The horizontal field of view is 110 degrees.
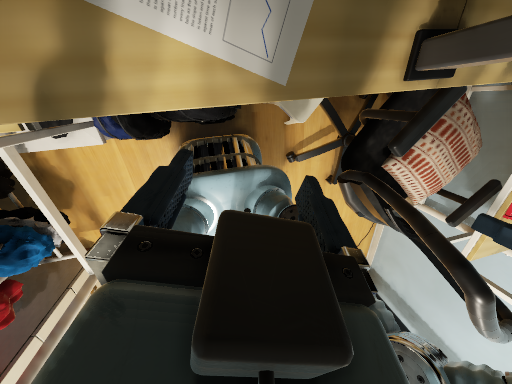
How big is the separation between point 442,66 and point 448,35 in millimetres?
40

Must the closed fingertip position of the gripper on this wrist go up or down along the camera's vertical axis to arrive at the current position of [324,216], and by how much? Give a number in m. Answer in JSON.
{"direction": "down", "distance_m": 0.029}

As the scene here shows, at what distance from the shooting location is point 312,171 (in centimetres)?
126.1

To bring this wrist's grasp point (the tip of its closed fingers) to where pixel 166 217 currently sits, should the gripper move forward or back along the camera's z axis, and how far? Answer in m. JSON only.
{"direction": "back", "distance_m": 0.051}

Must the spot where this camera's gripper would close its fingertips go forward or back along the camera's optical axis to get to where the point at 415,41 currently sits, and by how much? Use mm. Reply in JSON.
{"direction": "forward", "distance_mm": 153}

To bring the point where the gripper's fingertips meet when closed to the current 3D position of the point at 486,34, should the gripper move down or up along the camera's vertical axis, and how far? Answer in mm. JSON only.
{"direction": "up", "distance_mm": 193}

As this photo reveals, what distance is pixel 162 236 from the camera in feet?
0.22

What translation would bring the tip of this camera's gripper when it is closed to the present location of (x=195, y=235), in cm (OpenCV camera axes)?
(-1.8, 3.1, -8.7)

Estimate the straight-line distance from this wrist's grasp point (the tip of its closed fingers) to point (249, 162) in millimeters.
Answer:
633

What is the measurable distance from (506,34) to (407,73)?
0.12m

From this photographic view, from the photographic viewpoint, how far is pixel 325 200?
5.10 inches

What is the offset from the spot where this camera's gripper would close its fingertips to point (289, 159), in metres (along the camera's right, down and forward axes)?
(0.216, -0.190, 0.967)

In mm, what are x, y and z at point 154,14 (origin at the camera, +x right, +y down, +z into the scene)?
(-130, -227, 230)

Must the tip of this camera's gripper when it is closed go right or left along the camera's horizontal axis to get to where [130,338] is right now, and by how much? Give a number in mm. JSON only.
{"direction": "left", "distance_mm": 24}

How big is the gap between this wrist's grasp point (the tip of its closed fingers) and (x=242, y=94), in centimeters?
20.0

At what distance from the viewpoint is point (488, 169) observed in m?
0.92

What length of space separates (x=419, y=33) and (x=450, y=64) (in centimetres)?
8.0

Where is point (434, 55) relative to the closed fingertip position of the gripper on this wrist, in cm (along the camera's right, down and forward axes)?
(29.7, -20.9, 13.5)

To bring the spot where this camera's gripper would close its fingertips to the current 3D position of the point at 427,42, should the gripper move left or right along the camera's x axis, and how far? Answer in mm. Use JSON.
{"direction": "right", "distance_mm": 291}

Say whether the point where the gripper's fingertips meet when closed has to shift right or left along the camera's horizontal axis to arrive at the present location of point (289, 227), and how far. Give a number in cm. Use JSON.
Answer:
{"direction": "right", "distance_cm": 1.7}
